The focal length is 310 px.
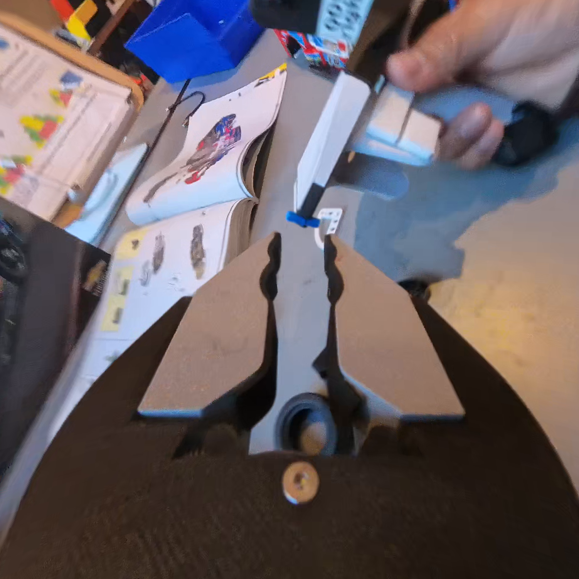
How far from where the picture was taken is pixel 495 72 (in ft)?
0.513

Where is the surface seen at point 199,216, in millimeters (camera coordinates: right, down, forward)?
(-96, -81, 328)

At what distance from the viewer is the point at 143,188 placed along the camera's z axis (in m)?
0.410

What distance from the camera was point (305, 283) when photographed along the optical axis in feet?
0.836

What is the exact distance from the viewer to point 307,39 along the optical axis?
357 millimetres

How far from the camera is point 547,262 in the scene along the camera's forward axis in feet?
0.553

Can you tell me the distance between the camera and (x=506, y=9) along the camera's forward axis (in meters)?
0.135

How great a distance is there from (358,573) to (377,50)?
0.173m

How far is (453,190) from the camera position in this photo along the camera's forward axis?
0.216 m

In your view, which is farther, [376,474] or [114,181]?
[114,181]

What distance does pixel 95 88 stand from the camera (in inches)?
19.92

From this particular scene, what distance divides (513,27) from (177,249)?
0.997 ft

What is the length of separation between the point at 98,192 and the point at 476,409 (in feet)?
2.276

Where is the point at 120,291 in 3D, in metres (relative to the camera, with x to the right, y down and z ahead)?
(-0.190, -0.002, 0.360)

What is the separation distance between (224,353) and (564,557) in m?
0.069

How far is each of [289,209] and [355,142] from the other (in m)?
0.167

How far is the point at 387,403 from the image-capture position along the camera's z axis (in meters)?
0.067

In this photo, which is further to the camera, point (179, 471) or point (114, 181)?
point (114, 181)

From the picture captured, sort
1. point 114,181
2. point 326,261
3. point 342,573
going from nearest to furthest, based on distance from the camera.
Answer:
1. point 342,573
2. point 326,261
3. point 114,181

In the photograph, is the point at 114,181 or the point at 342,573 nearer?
the point at 342,573

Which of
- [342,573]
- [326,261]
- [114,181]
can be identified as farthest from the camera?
[114,181]

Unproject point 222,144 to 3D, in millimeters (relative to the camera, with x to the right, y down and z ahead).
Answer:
(-92, -200, 411)

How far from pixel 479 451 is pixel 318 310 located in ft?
0.595
